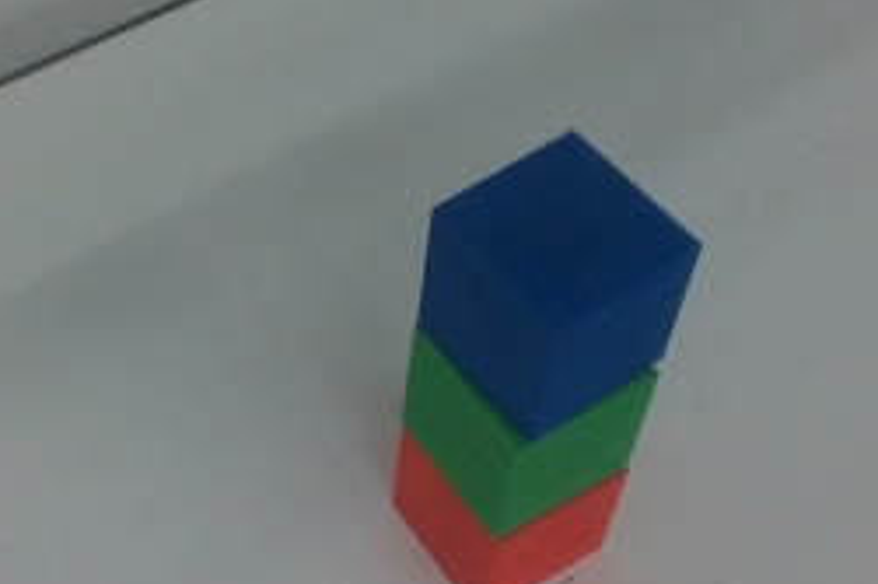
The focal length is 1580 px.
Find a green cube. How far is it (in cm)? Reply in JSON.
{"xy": [515, 477], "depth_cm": 42.8}
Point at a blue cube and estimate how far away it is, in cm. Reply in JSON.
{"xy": [564, 257], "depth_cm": 39.0}
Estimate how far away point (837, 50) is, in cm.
67.5
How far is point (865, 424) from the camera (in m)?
0.55
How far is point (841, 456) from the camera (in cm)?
54.5
